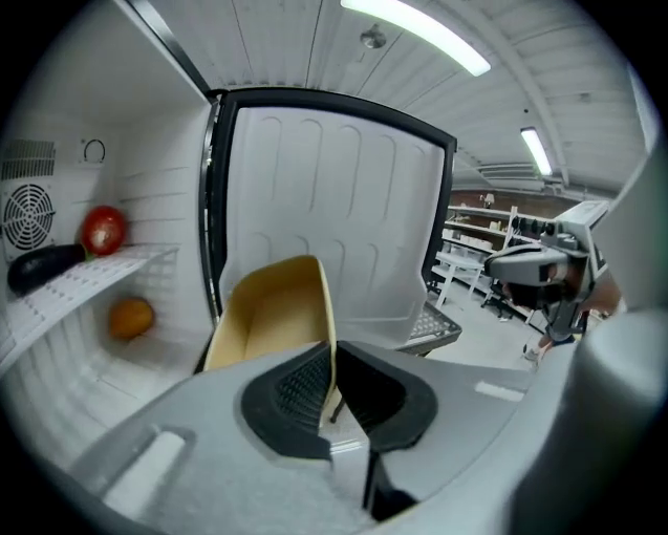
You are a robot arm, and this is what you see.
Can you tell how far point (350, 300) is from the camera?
29.7 centimeters
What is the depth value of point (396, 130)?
20.0 centimeters
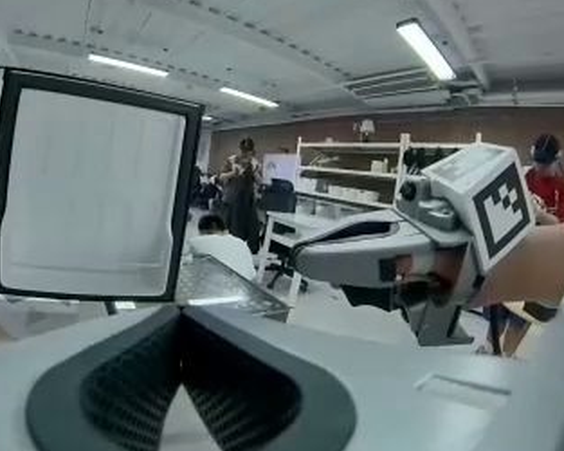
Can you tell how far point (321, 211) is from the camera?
490.4 centimeters
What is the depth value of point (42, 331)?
36.9 centimeters
